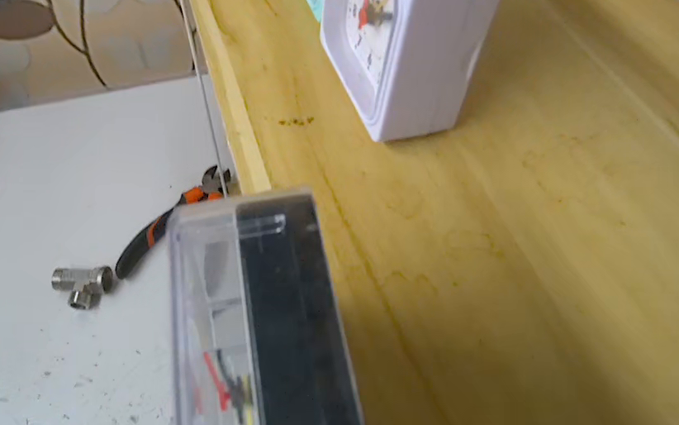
Is the greyish clock located at (266, 374) set back farther from the camera than the shelf located at (671, 289)? Answer: No
For this image, determine the depth of the lilac clock located at (412, 4). Use cm. Leave out the unit. Answer: 15.5
what is distance of pixel (135, 362) to the camera
Use cm. Leave out the unit. Answer: 49.1
From where this photo was taken, how far away is pixel (529, 105)? Use cm. Leave out the unit. Answer: 21.2
Distance, the lilac clock located at (412, 4) to pixel (135, 362)? Use cm. Leave out the unit. Answer: 43.3
